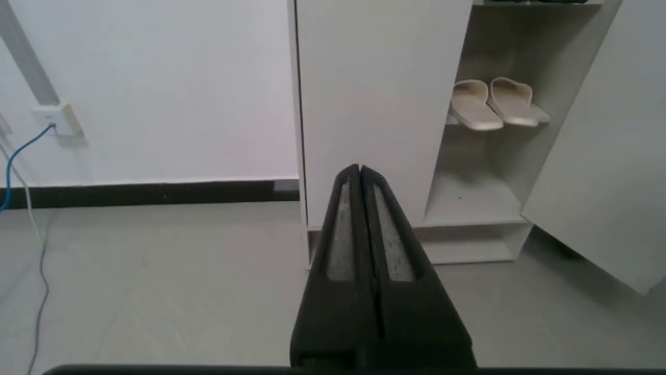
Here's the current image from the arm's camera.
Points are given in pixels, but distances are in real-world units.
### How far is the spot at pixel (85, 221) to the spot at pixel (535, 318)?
50.3 in

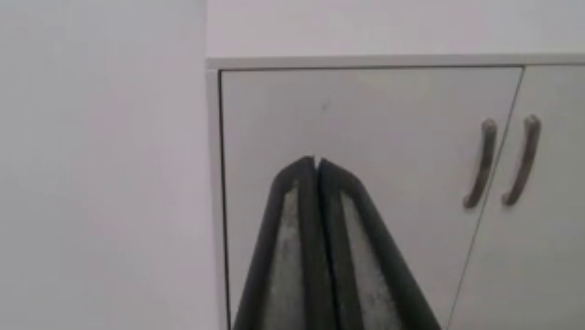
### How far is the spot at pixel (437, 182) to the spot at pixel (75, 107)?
20.9 in

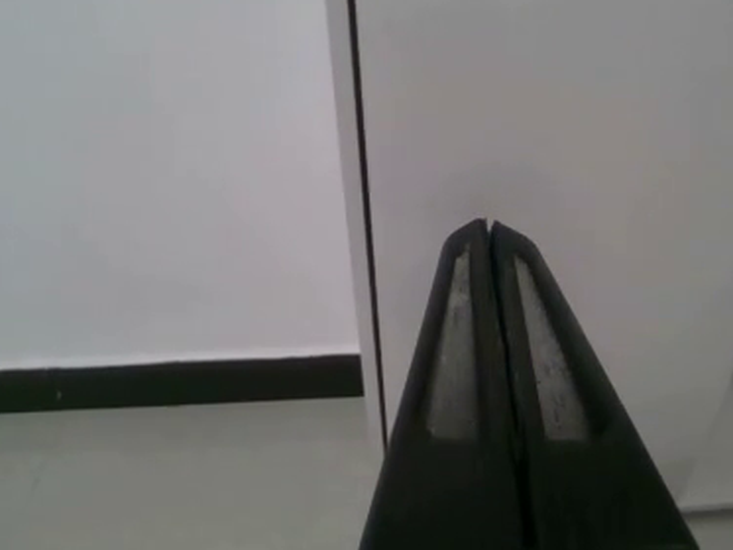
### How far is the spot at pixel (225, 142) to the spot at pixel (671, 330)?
18.7 in

